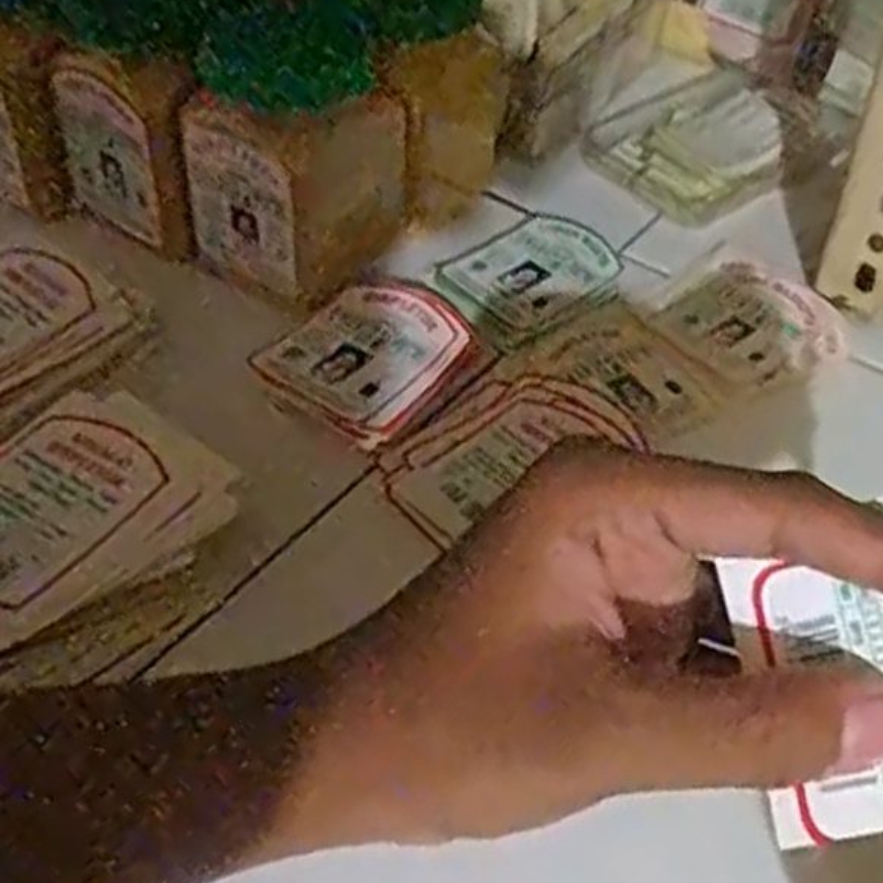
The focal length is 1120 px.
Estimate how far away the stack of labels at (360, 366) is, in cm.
42.5
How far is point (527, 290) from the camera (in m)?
0.47
